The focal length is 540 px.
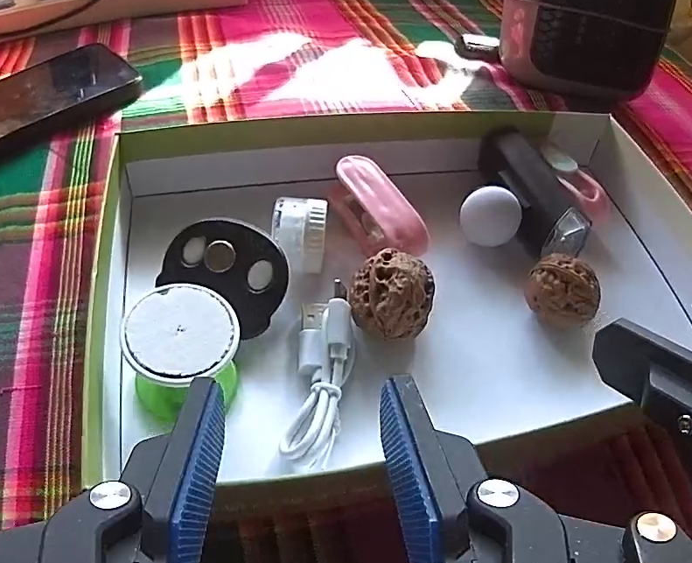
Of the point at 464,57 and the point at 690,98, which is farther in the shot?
the point at 690,98

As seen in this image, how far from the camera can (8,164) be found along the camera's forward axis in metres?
0.233

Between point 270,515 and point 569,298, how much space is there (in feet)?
0.422

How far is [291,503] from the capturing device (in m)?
0.138

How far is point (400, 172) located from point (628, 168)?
0.119 metres

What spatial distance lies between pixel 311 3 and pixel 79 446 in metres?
0.367

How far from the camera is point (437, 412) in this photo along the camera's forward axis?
176mm

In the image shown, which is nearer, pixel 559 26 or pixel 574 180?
pixel 574 180

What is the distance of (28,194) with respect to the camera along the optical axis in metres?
0.221

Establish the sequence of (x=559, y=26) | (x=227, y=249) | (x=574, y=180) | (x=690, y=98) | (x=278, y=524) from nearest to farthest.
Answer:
(x=278, y=524), (x=227, y=249), (x=574, y=180), (x=559, y=26), (x=690, y=98)

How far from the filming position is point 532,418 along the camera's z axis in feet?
0.584

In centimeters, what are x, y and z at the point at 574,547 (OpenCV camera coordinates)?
(3.7, 4.2, 7.3)

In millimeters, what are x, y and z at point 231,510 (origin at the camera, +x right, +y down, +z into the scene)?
(-30, 62, 134)

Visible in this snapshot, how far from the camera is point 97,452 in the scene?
0.124m

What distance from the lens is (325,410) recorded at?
0.543ft

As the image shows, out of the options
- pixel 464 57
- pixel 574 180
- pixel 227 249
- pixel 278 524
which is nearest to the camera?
pixel 278 524

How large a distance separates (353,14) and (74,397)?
0.344m

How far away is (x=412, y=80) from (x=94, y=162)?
19.4cm

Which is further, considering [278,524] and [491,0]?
[491,0]

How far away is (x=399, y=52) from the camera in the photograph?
1.120 ft

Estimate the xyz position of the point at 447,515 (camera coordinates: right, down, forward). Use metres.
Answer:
(0.016, 0.036, 0.077)

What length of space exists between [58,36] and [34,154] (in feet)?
0.526

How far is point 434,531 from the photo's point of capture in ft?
0.248
